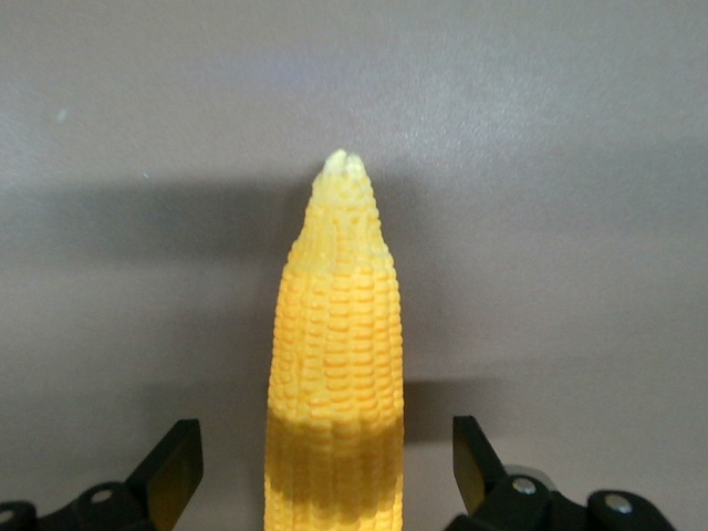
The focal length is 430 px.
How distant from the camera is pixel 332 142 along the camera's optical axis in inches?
5.87

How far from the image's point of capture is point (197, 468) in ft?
0.480

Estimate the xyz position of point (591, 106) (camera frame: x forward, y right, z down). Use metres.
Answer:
(0.147, 0.081, -0.056)

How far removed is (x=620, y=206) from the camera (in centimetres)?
15.5

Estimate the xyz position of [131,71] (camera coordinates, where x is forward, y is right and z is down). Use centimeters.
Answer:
(14.3, -7.6, -6.6)

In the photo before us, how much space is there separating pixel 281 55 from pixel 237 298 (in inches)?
3.43

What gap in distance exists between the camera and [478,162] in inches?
5.95

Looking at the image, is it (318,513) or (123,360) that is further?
(123,360)

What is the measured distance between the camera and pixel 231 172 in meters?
0.151

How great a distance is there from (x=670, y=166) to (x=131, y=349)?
0.213 metres

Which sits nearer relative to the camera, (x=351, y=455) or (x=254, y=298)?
(x=351, y=455)

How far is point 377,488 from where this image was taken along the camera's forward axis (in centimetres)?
13.7

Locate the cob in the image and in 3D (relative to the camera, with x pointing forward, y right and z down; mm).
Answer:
(334, 375), at (130, -7, 33)

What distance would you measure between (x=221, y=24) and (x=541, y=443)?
19.9 cm

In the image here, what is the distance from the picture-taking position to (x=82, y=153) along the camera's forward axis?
0.149 m

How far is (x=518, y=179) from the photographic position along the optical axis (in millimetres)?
153

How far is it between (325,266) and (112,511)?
8.0 cm
